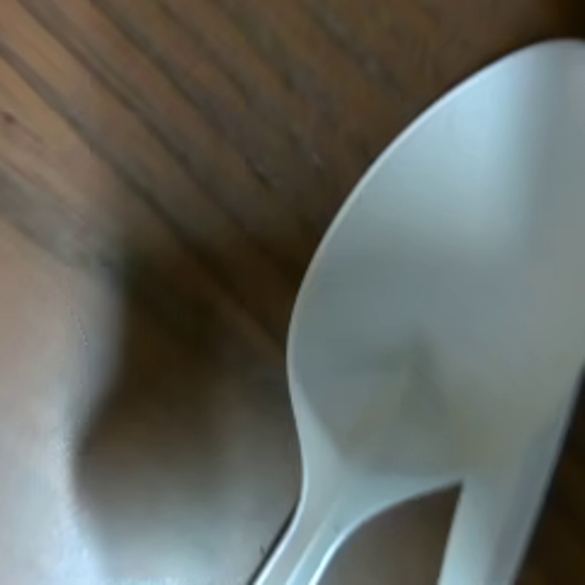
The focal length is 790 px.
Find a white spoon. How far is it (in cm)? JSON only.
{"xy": [476, 248], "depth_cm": 10.5}
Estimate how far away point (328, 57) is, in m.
0.107
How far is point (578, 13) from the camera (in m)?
0.102
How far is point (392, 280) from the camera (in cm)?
10.9
